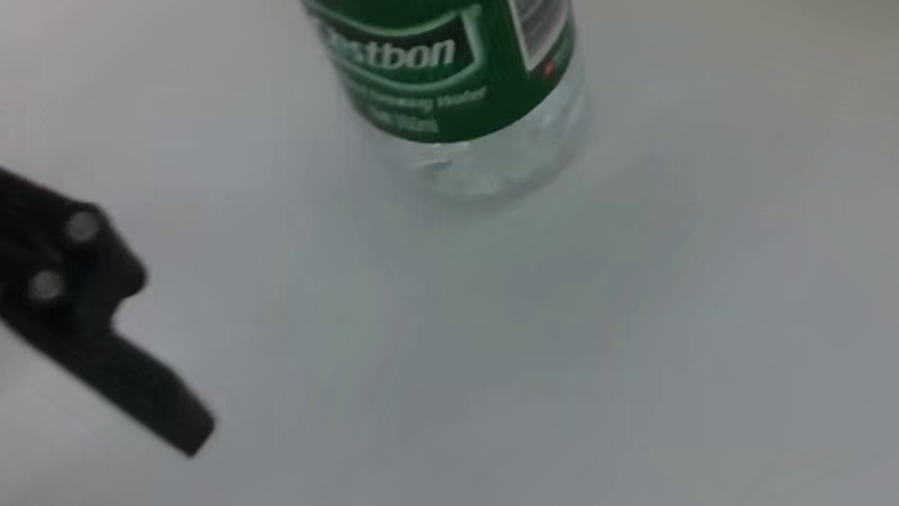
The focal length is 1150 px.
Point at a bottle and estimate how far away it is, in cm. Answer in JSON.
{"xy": [451, 52], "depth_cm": 24.6}
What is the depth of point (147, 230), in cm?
31.3
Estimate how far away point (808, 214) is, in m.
0.281
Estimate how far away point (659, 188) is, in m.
0.292
